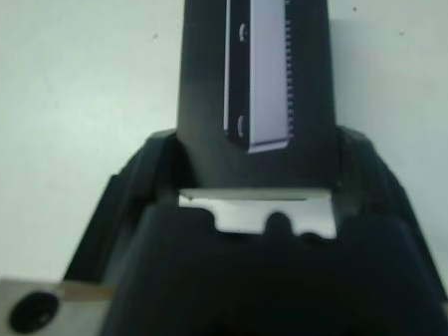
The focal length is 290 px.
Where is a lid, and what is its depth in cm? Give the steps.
Position in the image: (258, 48)
Opposite edges: (181, 61), (329, 56)
Apparent span = √((329 - 181)² + (61 - 56)²) = 148 px
Actual span ≈ 5.3 cm
Distance = focal length × actual span / apparent span = 290 × 5.3 / 148 = 10.4 cm
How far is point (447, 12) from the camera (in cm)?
17.6
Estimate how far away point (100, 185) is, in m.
0.16
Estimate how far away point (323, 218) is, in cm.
15.5
